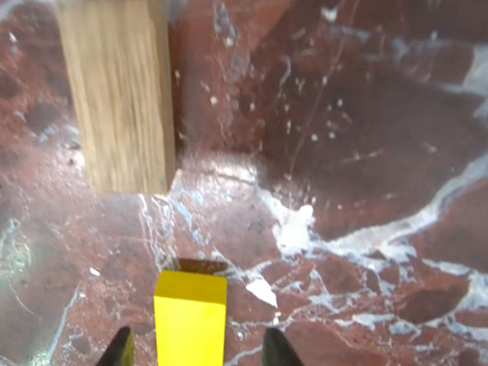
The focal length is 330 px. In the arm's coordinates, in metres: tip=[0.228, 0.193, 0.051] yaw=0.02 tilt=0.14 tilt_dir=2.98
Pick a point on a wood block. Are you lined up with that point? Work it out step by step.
Wood block: at (115, 31)
Where the gripper would land: (214, 234)
Gap right in the picture ≈ -0.028 m
Gap up in the picture ≈ 0.077 m
Picture right, in the arm's axes = (cos(yaw), sin(yaw)) = (cos(0.02), sin(0.02)) = (1.000, 0.020)
Picture up, in the arm's axes = (-sin(yaw), cos(yaw)) = (-0.020, 1.000)
Move = gap right · picture right + gap up · picture up = -0.028 · (1.000, 0.020) + 0.077 · (-0.020, 1.000) = (-0.030, 0.076) m
New position = tip + move = (0.228, 0.193) + (-0.030, 0.076) = (0.198, 0.269) m
Distance to move = √((-0.030)² + 0.076²) = 0.082 m
Lined up (within 0.02 m)? 0.082 ≥ 0.02, so no
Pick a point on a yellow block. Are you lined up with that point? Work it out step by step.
Yellow block: at (189, 295)
Where the gripper would land: (214, 234)
Gap right in the picture ≈ -0.008 m
Gap up in the picture ≈ -0.021 m
Picture right, in the arm's axes = (cos(yaw), sin(yaw)) = (cos(0.02), sin(0.02)) = (1.000, 0.020)
Picture up, in the arm's axes = (-sin(yaw), cos(yaw)) = (-0.020, 1.000)
Move = gap right · picture right + gap up · picture up = -0.008 · (1.000, 0.020) + (-0.021) · (-0.020, 1.000) = (-0.008, -0.021) m
New position = tip + move = (0.228, 0.193) + (-0.008, -0.021) = (0.220, 0.172) m
Distance to move = √((-0.008)² + (-0.021)²) = 0.022 m
Lined up (within 0.02 m)? 0.022 ≥ 0.02, so no
